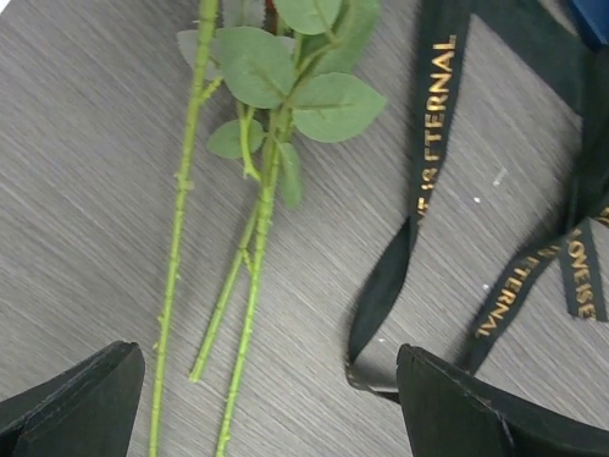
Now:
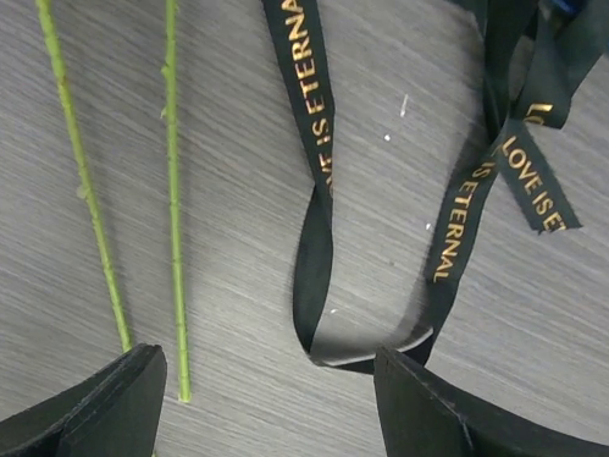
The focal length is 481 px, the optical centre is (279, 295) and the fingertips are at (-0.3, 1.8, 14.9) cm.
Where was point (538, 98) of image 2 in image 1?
out of view
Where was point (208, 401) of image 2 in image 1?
[239, 395]
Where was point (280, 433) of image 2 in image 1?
[294, 441]
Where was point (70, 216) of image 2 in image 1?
[174, 186]
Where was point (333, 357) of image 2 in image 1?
[367, 382]
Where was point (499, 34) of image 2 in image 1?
[603, 145]
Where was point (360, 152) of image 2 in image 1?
[451, 205]
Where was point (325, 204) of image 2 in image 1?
[411, 239]
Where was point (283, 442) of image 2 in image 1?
[294, 451]
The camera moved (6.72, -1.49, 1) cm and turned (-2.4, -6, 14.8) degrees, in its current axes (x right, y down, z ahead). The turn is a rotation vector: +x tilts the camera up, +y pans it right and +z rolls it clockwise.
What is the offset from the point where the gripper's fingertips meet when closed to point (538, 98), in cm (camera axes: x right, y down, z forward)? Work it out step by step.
Match in image 1: out of view, so can't triangulate
Estimated depth ≈ 22.9 cm
Right of the camera ≈ 12.5 cm
Down from the camera ≈ -9.5 cm
Offset = (right, down, depth) − fingertips = (12.5, -9.5, 22.9) − (-0.3, 1.8, 14.9) = (12.8, -11.3, 8.0) cm
Between the fingers? no
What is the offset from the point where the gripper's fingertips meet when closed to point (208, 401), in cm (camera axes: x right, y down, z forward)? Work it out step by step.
Match in image 1: (239, 395)
Lens distortion: small
Without the rotation = (239, 395) rotated by (2.4, 6, -14.8) degrees = (313, 375)
Disparity in x = 313 − 208 = 105 px
Pixels from centre = 313 − 279 = 34 px
Depth = (focal length × move right − pixels from centre × move ahead) / disparity = (481 × 6.72 − 34 × 1) / 105 = (3232.32 − 34) / 105 = 3198.32 / 105 = 30.5 cm
Right of the camera = (x − centre x) × depth / focal length = (208 − 279) × 30.5 / 481 = -4.5 cm
Down from the camera = (y − centre y) × depth / focal length = (401 − 295) × 30.5 / 481 = 6.7 cm
Offset = (right, down, depth) − fingertips = (-4.5, 6.7, 30.5) − (-0.3, 1.8, 14.9) = (-4.2, 4.9, 15.6) cm
Between the fingers? no
